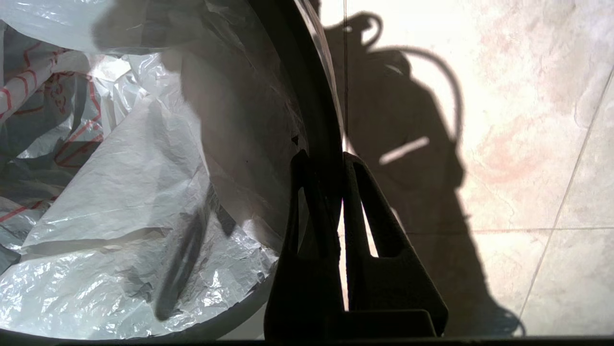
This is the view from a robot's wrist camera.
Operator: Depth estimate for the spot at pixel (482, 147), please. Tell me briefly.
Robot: Close to 39.8 centimetres.
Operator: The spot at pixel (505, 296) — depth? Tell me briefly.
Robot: 52.5 centimetres from the camera.
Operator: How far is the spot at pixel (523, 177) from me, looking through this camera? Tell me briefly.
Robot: Roughly 41.5 centimetres from the viewpoint.
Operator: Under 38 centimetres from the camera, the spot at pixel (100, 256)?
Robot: yes
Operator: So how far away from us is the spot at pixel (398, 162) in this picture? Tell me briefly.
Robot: Estimated at 41.5 centimetres.
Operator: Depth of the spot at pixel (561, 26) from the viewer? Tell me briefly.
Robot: Its depth is about 32.7 centimetres.
